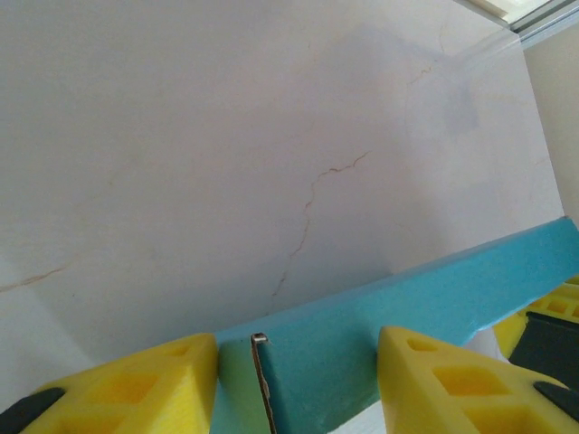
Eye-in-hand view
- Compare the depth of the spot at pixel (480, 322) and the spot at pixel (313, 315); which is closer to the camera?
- I'd say the spot at pixel (313, 315).
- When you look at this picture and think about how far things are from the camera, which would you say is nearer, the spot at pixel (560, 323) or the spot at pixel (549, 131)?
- Should be the spot at pixel (560, 323).
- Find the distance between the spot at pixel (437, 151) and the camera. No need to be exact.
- 36 cm.
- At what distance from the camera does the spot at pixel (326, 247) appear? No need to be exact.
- The camera is 26 cm from the spot at pixel (326, 247).
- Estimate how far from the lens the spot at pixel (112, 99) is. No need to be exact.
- Its depth is about 19 cm.
